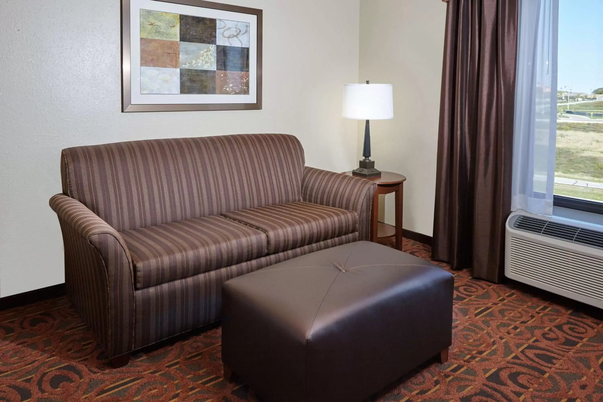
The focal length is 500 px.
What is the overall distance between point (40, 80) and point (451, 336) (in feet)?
7.98

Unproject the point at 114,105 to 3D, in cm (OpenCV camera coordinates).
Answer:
(-110, -56, 294)

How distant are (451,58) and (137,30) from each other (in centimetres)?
195

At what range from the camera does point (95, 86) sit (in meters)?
2.84

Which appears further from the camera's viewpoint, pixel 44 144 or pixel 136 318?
pixel 44 144

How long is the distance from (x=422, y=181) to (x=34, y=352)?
277cm

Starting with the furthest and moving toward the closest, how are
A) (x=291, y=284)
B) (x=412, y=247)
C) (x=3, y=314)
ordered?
(x=412, y=247)
(x=3, y=314)
(x=291, y=284)

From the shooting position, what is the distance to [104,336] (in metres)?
2.13

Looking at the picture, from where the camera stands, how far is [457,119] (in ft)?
10.5

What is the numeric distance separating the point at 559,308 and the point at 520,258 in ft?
1.10

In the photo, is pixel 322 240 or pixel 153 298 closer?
pixel 153 298

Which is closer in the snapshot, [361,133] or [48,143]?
[48,143]

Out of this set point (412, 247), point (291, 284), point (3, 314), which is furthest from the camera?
point (412, 247)

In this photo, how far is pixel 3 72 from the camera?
2535 mm

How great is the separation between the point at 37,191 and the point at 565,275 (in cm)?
292

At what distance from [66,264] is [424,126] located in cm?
258

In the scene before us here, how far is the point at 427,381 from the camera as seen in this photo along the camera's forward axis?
2.03 m

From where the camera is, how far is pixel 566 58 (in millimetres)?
2979

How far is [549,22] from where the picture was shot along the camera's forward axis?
2.74m

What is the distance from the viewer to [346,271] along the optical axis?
6.73ft

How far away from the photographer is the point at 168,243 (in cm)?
235

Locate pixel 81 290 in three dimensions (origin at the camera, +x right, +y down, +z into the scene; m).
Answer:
(-1.04, 0.43, 2.36)

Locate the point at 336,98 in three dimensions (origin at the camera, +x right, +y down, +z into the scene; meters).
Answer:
(0.28, -0.83, 4.06)
